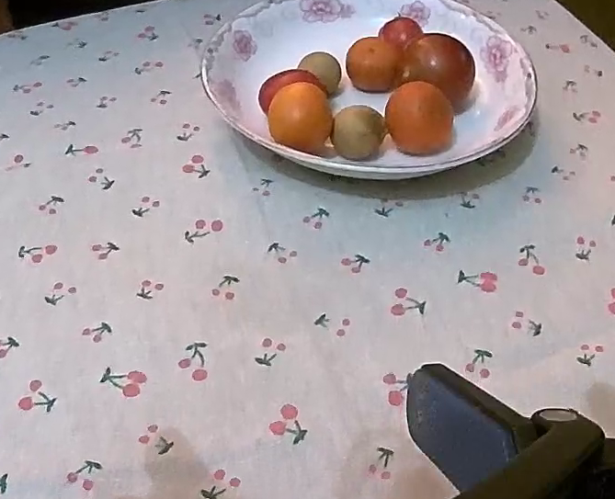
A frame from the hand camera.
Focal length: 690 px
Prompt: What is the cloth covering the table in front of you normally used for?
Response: It is normally used to protect and decorate a table.

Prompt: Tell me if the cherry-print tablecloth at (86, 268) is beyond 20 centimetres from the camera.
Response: Yes

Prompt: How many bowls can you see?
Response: Just one.

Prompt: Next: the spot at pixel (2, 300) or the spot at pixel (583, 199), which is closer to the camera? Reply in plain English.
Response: It looks like the spot at pixel (2, 300) is nearer.

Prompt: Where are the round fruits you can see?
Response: They are in the white bowl with pink flowers.

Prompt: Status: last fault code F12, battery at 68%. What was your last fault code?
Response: My last fault code was F12.

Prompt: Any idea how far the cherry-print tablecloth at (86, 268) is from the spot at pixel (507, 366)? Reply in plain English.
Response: Close to 18.3 centimetres.

